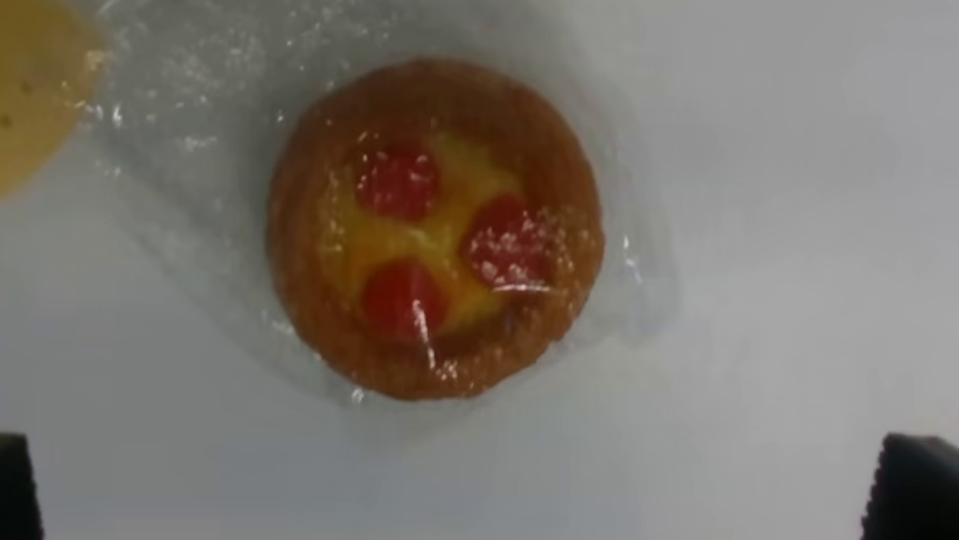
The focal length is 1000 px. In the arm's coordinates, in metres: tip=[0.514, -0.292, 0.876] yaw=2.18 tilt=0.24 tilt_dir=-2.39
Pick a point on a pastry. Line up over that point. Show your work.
Pastry: at (434, 227)
Where the gripper would land: (445, 327)
Offset right in the picture ≈ -0.002 m
Offset up in the picture ≈ 0.022 m
Picture right, in the arm's axes = (cos(yaw), sin(yaw)) = (cos(2.18), sin(2.18)) = (-0.572, 0.820)
Picture up, in the arm's axes = (-sin(yaw), cos(yaw)) = (-0.820, -0.572)
Move = offset right × picture right + offset up × picture up = -0.002 × (-0.572, 0.820) + 0.022 × (-0.820, -0.572) = (-0.017, -0.014) m
New position = tip + move = (0.514, -0.292) + (-0.017, -0.014) = (0.497, -0.306) m
Distance to move = √((-0.017)² + (-0.014)²) = 0.022 m
Lined up before moving (within 0.02 m)? 0.022 ≥ 0.02, so no
